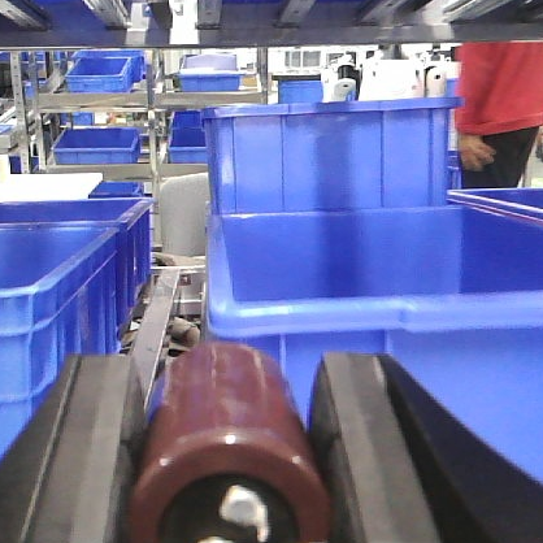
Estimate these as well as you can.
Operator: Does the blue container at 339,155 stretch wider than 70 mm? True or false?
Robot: True.
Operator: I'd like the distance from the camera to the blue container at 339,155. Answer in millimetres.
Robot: 819 mm.
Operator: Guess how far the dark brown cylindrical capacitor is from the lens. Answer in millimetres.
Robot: 90 mm.
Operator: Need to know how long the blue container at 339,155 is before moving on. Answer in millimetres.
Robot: 299 mm.
